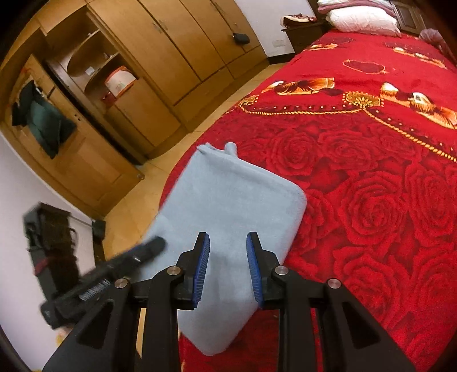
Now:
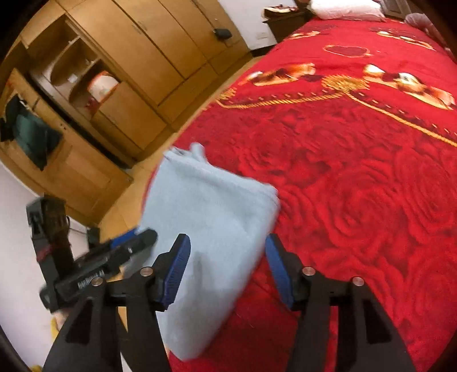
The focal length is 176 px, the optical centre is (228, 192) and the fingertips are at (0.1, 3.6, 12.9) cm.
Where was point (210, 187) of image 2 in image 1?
[247, 183]
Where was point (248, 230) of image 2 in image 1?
[281, 225]
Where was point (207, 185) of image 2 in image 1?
[244, 180]
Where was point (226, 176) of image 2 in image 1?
[265, 173]
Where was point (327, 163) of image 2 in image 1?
[346, 172]
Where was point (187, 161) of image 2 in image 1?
[223, 156]
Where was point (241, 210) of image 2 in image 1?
[277, 205]
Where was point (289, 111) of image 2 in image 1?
[312, 122]
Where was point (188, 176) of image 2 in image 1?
[224, 171]
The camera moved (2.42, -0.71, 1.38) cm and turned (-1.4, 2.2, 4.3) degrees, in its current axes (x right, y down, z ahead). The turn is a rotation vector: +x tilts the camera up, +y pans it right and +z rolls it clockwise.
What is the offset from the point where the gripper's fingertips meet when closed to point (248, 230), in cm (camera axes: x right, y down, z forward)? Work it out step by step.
In image 1: (281, 225)
Lens distortion: small
Without the rotation = (281, 225) rotated by (1.4, -2.2, -4.3) degrees = (276, 216)
Disparity in x = 276 − 248 = 28 px
Pixels from centre = 276 − 228 = 48 px
Depth = (focal length × move right − pixels from centre × move ahead) / disparity = (176 × 2.42 − 48 × 1.38) / 28 = (425.92 − 66.24) / 28 = 359.68 / 28 = 12.8 cm
Right of the camera = (x − centre x) × depth / focal length = (248 − 228) × 12.8 / 176 = 1.5 cm
Down from the camera = (y − centre y) × depth / focal length = (230 − 192) × 12.8 / 176 = 2.8 cm
From the fingertips = (right, down, depth) − fingertips = (1.5, 2.8, 12.8) − (0.1, 3.6, 12.9) = (1.4, -0.8, -0.1) cm
Between the fingers? yes
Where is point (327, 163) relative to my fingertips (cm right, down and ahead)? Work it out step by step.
In image 1: (346, 172)
Lens distortion: too large to triangulate
Depth by eye ≈ 15.1 cm
Right of the camera ≈ 9.6 cm
Down from the camera ≈ -2.8 cm
From the fingertips = (right, down, depth) − fingertips = (9.6, -2.8, 15.1) − (0.1, 3.6, 12.9) = (9.5, -6.4, 2.2) cm
Between the fingers? no
